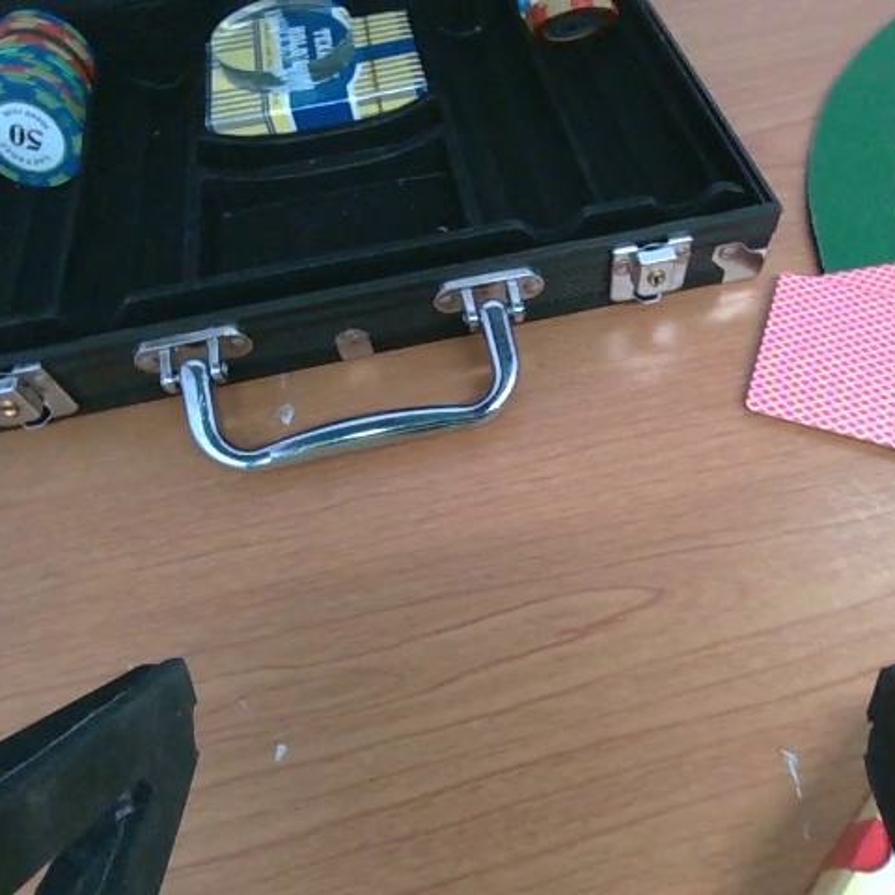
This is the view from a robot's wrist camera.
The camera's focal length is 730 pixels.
**Question:** For alignment with the black case @ (547, 157), how should the TCP move sideways and vertically in the tool frame?
**Answer:** Right by 0.6 cm, up by 5.6 cm

**Question:** how far do the fingers have to go forward to get to the black case @ (547, 157)
**Answer:** About 22.6 cm

